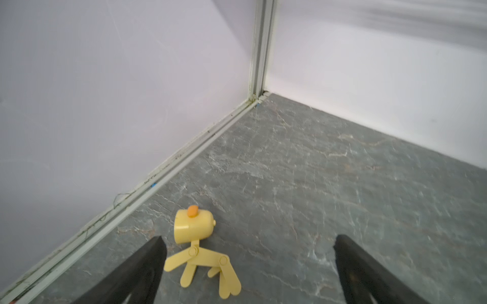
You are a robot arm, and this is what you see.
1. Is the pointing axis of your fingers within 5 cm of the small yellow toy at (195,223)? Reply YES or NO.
NO.
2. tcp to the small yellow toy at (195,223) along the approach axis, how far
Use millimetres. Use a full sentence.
The remaining forward travel before the fingers are even with the small yellow toy at (195,223) is 65 mm.
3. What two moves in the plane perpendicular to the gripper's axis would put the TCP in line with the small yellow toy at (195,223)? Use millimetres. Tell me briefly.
Go 51 mm left and 55 mm down.
